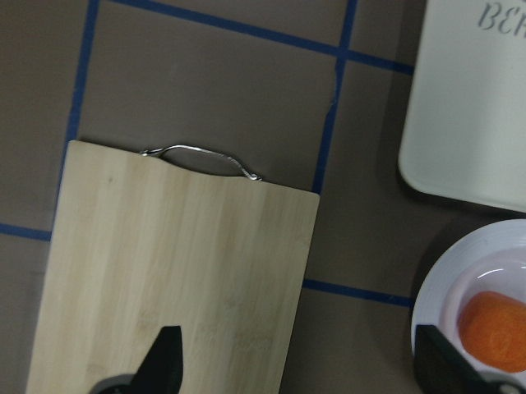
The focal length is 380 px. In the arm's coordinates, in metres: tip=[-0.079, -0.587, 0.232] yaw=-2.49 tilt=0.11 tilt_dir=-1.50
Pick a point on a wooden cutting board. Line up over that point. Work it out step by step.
Wooden cutting board: pixel (161, 244)
Spot straight below the gripper: (266, 251)
Error right in the picture ≈ -0.101 m
Error up in the picture ≈ 0.011 m
Picture right, in the arm's axes = (cos(yaw), sin(yaw)) = (cos(-2.49), sin(-2.49)) = (-0.795, -0.606)
Picture up, in the arm's axes = (-sin(yaw), cos(yaw)) = (0.606, -0.795)
Move = error right × picture right + error up × picture up = -0.101 × (-0.795, -0.606) + 0.011 × (0.606, -0.795) = (0.087, 0.052) m
Goal = tip + move = (-0.079, -0.587) + (0.087, 0.052) = (0.008, -0.535) m
Distance to move = √(0.087² + 0.052²) = 0.101 m
Lined up before the move (within 0.02 m)? 0.101 ≥ 0.02, so no
